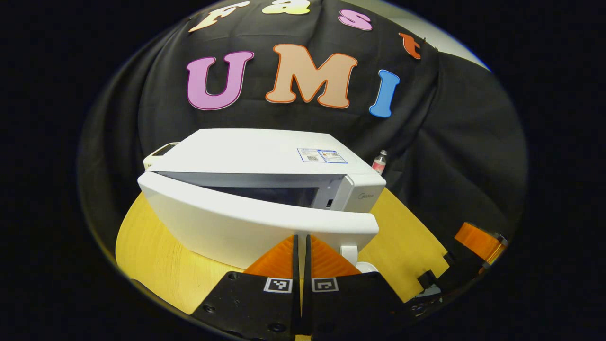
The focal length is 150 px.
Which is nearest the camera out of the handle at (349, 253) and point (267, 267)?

point (267, 267)

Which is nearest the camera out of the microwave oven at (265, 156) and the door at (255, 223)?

the door

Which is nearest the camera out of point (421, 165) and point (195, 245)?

point (195, 245)

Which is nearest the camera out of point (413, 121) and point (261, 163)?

point (261, 163)

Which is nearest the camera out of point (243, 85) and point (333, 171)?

point (333, 171)

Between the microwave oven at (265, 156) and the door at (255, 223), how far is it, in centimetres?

approximately 13.5cm

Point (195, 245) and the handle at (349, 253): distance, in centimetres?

approximately 24.5cm

